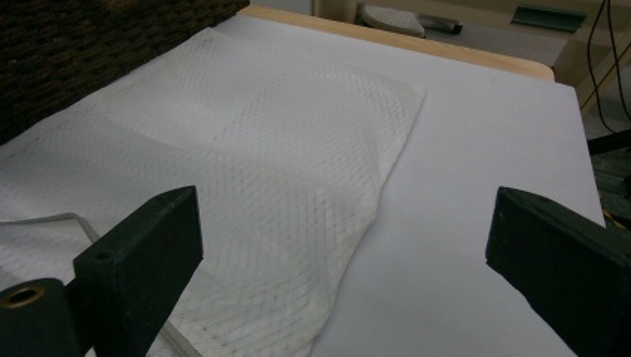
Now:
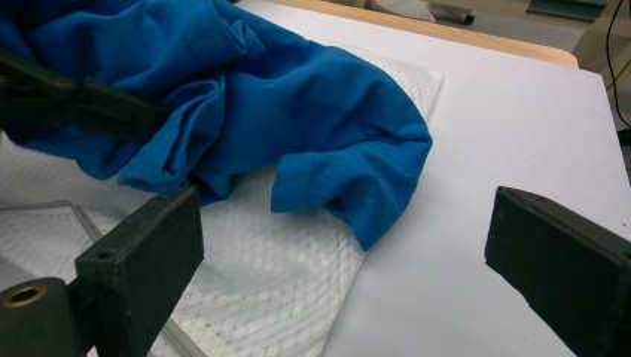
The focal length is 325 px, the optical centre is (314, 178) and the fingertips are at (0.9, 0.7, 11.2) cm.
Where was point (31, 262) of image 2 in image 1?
[33, 274]
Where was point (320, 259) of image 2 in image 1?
[310, 265]
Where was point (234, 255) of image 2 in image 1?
[230, 261]
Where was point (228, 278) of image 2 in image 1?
[224, 284]
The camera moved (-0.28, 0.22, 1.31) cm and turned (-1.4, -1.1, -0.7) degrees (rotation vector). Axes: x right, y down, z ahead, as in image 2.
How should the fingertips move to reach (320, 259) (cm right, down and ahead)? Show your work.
Match in image 1: (310, 265)
Lens distortion: small
Corrected for the turn = (310, 265) rotated by (1.4, 1.1, 0.7) degrees = (315, 257)
Parallax in x = 315 - 320 = -5 px, too small to triangulate
Depth ≈ 17.8 cm
Right of the camera = (x - centre x) * depth / focal length = (320 - 314) * 17.8 / 325 = 0.3 cm
Down from the camera = (y - centre y) * depth / focal length = (259 - 178) * 17.8 / 325 = 4.4 cm
Offset = (right, down, depth) - fingertips = (0.3, 4.4, 17.8) - (0.9, 0.7, 11.2) = (-0.6, 3.7, 6.6) cm
Between the fingers? no
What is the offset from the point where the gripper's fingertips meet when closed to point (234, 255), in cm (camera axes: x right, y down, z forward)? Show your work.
Match in image 1: (230, 261)
Lens distortion: small
Corrected for the turn = (230, 261) rotated by (1.4, 1.1, 0.7) degrees = (236, 251)
Parallax in y = 251 - 255 = -4 px, too small to triangulate
Depth ≈ 17.9 cm
Right of the camera = (x - centre x) * depth / focal length = (234 - 314) * 17.9 / 325 = -4.4 cm
Down from the camera = (y - centre y) * depth / focal length = (255 - 178) * 17.9 / 325 = 4.2 cm
Offset = (right, down, depth) - fingertips = (-4.4, 4.2, 17.9) - (0.9, 0.7, 11.2) = (-5.3, 3.5, 6.7) cm
Between the fingers? no
